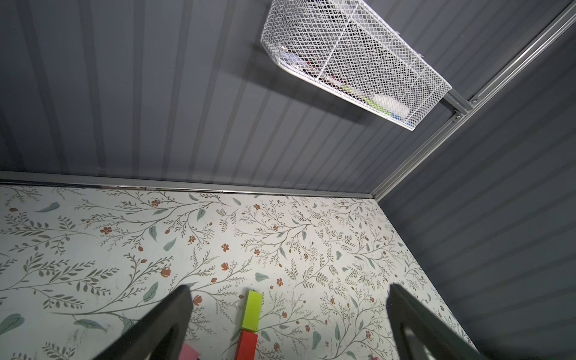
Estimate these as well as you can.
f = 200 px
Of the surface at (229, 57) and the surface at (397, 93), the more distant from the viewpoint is the surface at (397, 93).
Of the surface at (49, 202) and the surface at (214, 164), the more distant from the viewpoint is the surface at (214, 164).
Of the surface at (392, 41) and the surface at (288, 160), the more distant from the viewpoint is the surface at (288, 160).
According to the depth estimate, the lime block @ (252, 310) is 37.7 centimetres from the camera.
